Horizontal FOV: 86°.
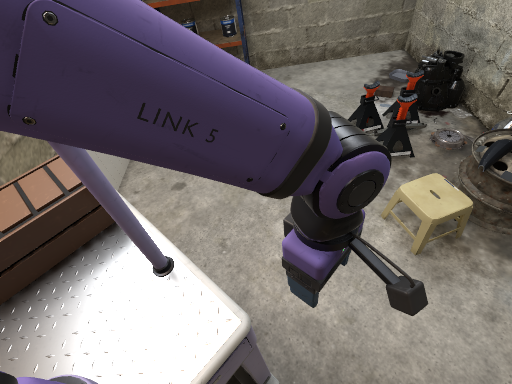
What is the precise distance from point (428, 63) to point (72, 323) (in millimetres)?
2889

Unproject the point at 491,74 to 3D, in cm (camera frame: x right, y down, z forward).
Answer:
(179.2, -89.4, 210.3)

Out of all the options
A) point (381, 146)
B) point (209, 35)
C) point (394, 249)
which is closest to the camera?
point (381, 146)

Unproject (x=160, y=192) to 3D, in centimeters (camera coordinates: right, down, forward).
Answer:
(-75.9, 0.4, 219.6)

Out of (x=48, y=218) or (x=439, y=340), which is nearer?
(x=48, y=218)

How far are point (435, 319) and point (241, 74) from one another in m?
1.646

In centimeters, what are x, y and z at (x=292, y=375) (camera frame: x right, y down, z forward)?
(16.8, 84.5, 127.2)

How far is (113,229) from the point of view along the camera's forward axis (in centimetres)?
74.8

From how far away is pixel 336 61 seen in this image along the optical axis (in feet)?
10.907

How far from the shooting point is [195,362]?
20.01 inches

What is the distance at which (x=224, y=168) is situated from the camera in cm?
16.0

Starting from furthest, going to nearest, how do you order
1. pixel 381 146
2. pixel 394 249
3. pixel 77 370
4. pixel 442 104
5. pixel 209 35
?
pixel 209 35 → pixel 442 104 → pixel 394 249 → pixel 77 370 → pixel 381 146

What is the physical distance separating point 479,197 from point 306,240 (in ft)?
5.796

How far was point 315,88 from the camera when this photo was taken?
2.965 m

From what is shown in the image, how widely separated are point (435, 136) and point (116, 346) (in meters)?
2.442

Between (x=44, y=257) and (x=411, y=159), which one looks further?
(x=411, y=159)

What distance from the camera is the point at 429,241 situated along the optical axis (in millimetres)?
1523

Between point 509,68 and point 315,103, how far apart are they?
2613 millimetres

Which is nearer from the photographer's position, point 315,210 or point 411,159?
point 315,210

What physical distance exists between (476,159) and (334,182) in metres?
1.768

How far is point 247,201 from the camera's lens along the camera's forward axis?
2.015 metres

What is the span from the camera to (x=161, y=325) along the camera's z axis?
0.561 meters

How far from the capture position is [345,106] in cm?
266.6
